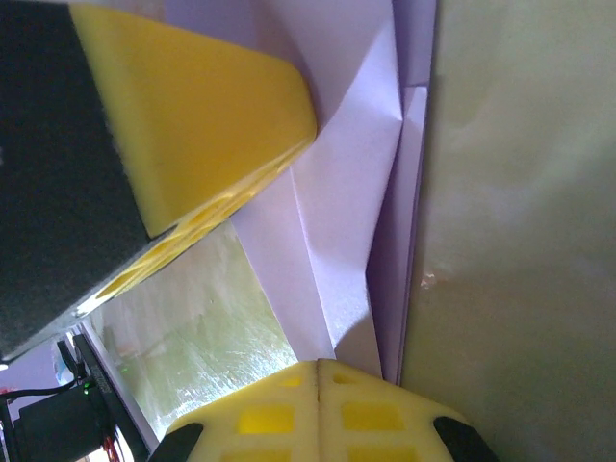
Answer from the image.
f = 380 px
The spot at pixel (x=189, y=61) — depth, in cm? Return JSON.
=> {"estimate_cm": 5.9}
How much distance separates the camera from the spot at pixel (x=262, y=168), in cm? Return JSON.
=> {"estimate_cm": 6.8}
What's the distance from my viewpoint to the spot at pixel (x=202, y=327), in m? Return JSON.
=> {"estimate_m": 0.153}
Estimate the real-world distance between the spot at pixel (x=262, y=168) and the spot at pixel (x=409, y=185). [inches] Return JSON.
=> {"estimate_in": 1.0}
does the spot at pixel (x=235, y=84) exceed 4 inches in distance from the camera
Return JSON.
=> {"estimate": false}
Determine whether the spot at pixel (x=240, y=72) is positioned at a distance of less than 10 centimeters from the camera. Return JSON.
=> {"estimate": true}
